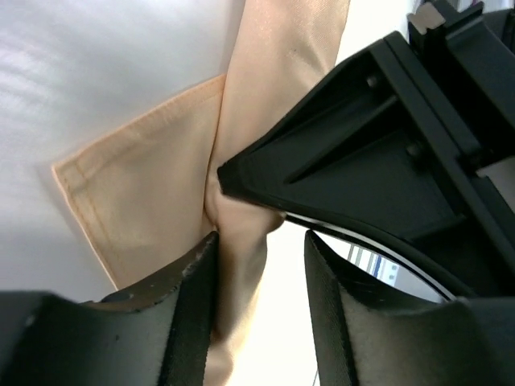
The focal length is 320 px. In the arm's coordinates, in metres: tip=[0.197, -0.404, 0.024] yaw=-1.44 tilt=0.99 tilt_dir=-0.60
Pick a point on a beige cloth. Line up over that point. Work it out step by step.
Beige cloth: at (143, 196)
Spot straight below the gripper: (258, 233)
Offset right in the image ≈ -0.048 m
Offset up in the image ≈ 0.024 m
Image right, in the arm's axes = (cos(yaw), sin(yaw)) = (cos(-1.44), sin(-1.44)) = (0.130, -0.991)
Image up, in the arm's axes = (-sin(yaw), cos(yaw)) = (0.991, 0.130)
Move = offset right × image right + offset up × image up = -0.048 × (0.130, -0.991) + 0.024 × (0.991, 0.130) = (0.018, 0.051) m
Goal = tip + move = (0.197, -0.404) + (0.018, 0.051) = (0.215, -0.353) m
Distance to move = √(0.018² + 0.051²) = 0.054 m
Lined up already (within 0.02 m)? 0.054 ≥ 0.02, so no
